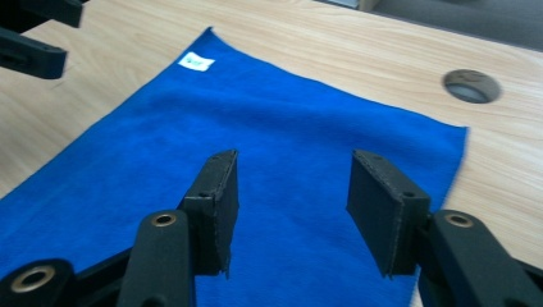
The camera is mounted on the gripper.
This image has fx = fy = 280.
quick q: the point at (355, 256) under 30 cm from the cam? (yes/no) yes
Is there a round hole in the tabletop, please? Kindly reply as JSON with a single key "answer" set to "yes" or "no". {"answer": "yes"}
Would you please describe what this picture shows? A blue cloth lies spread out on a light wood-grain table, with the black fingers of a gripper in the foreground.
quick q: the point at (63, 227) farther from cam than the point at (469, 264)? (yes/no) yes
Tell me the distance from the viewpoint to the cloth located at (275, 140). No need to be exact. ~24 cm
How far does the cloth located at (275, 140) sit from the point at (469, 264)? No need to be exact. ~19 cm
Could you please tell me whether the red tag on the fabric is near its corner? The tag is near a corner of the fabric, but it is white rather than red.
